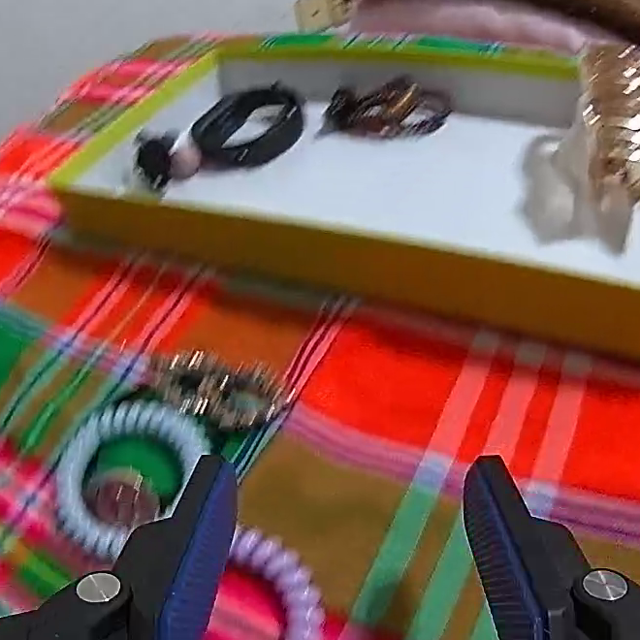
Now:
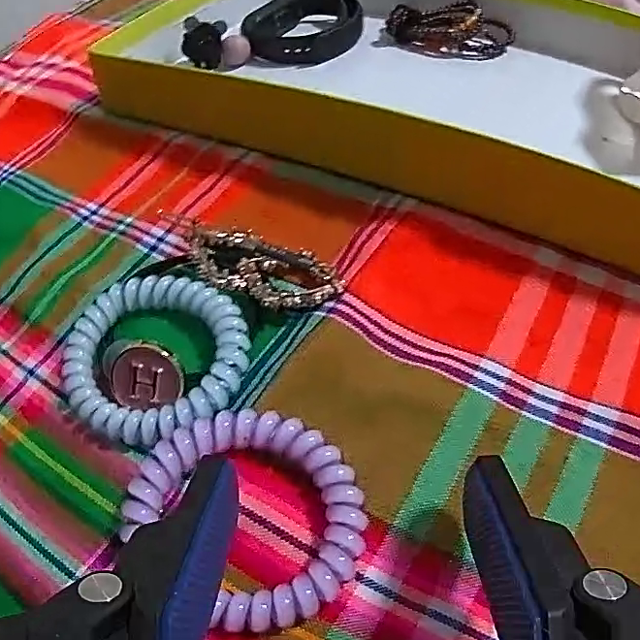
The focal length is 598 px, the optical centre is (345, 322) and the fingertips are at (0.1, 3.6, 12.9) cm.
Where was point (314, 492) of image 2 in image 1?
[276, 595]
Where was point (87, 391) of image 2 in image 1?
[79, 516]
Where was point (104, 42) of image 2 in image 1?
[65, 165]
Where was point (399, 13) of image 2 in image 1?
[338, 99]
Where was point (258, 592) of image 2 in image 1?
out of view
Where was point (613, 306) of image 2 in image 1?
[551, 383]
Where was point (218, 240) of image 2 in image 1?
[179, 364]
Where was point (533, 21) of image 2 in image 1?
[469, 86]
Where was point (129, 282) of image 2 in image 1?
[105, 411]
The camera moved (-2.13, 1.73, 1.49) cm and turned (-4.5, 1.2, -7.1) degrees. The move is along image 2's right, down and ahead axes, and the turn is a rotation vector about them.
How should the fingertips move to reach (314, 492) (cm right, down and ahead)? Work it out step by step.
In image 1: (276, 595)
Lens distortion: too large to triangulate
Estimated depth ~ 13.4 cm
Right of the camera = (x - centre x) * depth / focal length = (314 - 345) * 13.4 / 598 = -0.7 cm
Down from the camera = (y - centre y) * depth / focal length = (492 - 322) * 13.4 / 598 = 3.8 cm
Offset = (right, down, depth) - fingertips = (-0.7, 3.8, 13.4) - (0.1, 3.6, 12.9) = (-0.8, 0.2, 0.5) cm
Between the fingers? yes
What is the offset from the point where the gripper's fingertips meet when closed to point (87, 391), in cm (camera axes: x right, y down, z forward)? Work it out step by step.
In image 1: (79, 516)
Lens distortion: too large to triangulate
Estimated depth ~ 14.7 cm
Right of the camera ~ -6.8 cm
Down from the camera ~ 1.8 cm
Offset = (right, down, depth) - fingertips = (-6.8, 1.8, 14.7) - (0.1, 3.6, 12.9) = (-6.9, -1.8, 1.8) cm
Between the fingers? no
